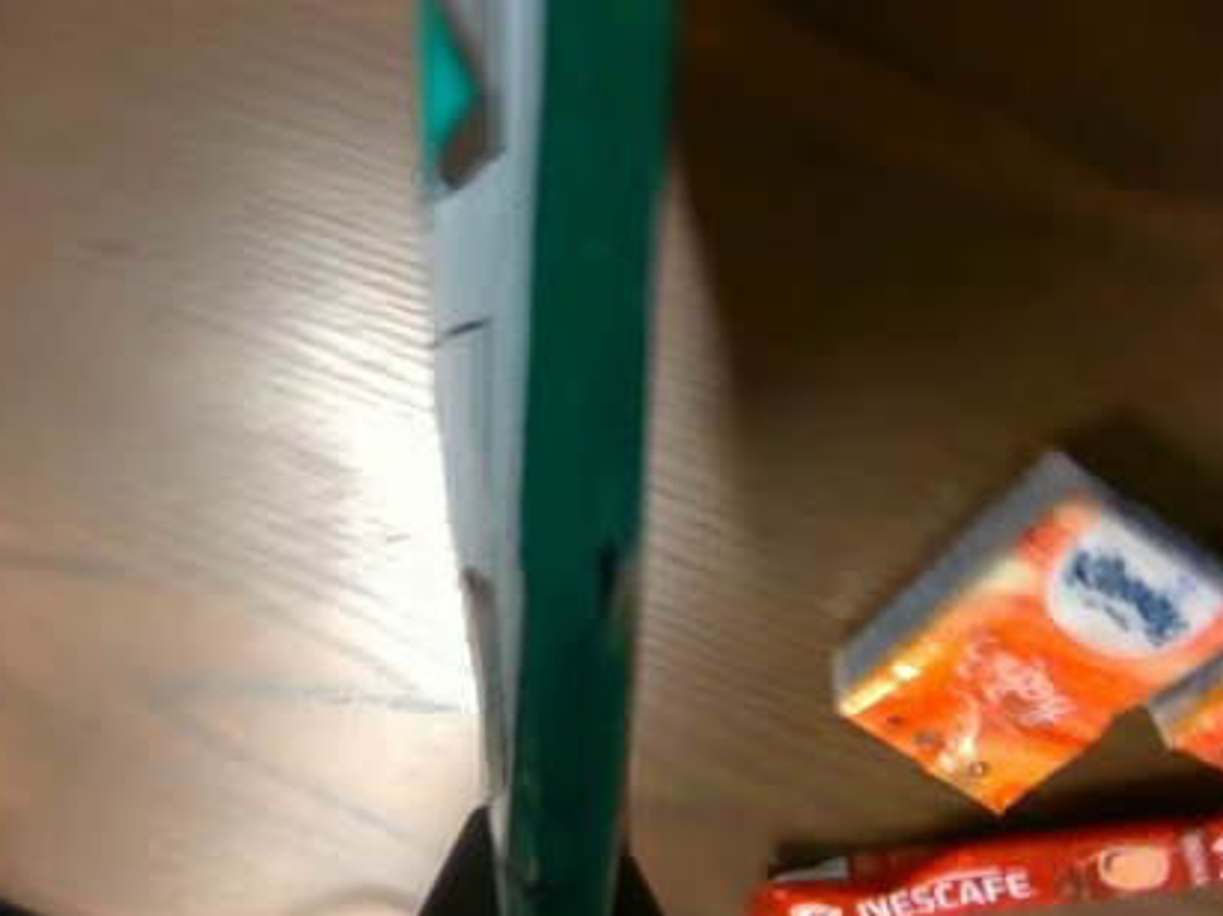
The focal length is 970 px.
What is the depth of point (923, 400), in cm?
21.0
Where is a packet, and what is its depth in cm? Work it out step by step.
Pixel: (1069, 611)
Edges: (914, 760), (1161, 528)
Size in the image = sqrt((1161 - 914)**2 + (760 - 528)**2) = 339 px
Real size ~ 7.3 cm
Depth = focal length * real size / size in the image = 970 * 7.3 / 339 = 20.9 cm
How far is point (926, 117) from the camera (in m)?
0.183
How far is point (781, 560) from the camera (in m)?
0.238
